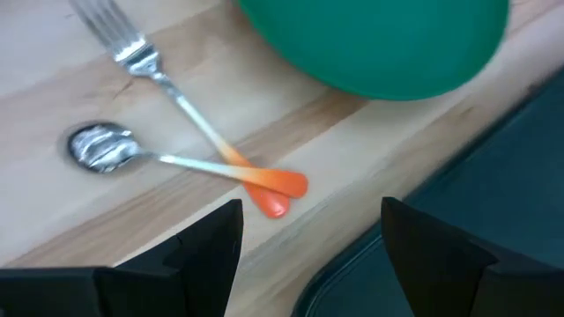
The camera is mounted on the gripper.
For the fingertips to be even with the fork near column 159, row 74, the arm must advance 13.5 centimeters.
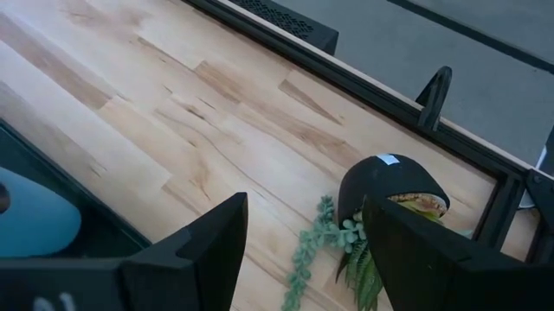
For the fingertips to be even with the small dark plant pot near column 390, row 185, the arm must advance 12.0 centimeters.
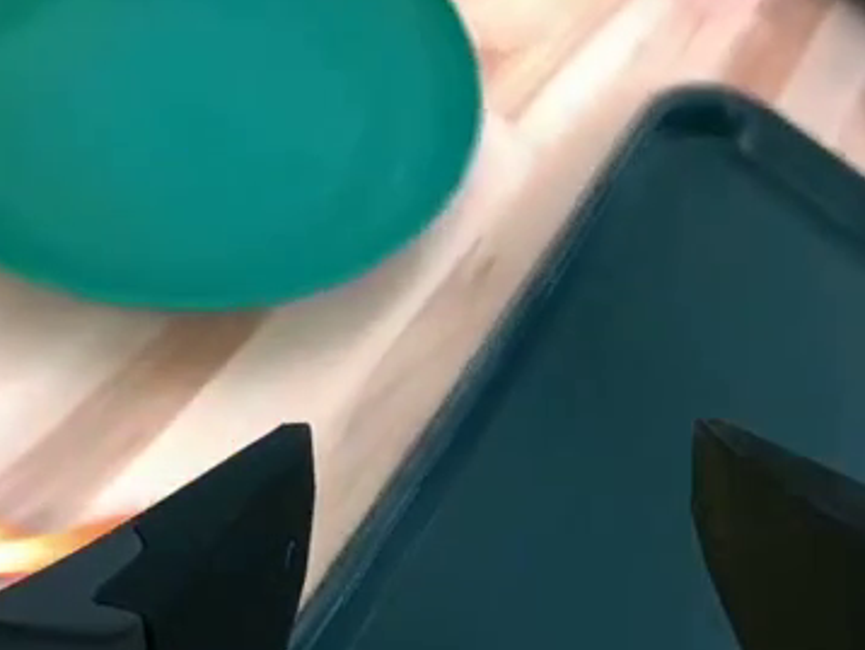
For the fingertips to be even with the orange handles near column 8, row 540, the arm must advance 11.7 centimeters.
